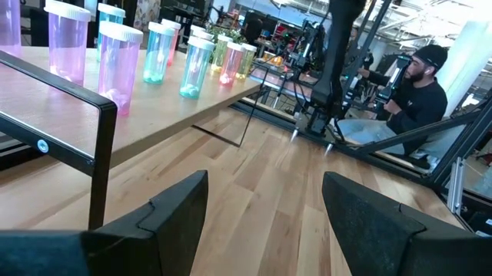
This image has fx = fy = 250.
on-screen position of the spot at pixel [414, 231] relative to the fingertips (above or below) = below
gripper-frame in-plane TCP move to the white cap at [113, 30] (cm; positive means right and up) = -9.7, 6.8
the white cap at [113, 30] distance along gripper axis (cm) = 7.7
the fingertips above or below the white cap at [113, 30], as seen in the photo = below
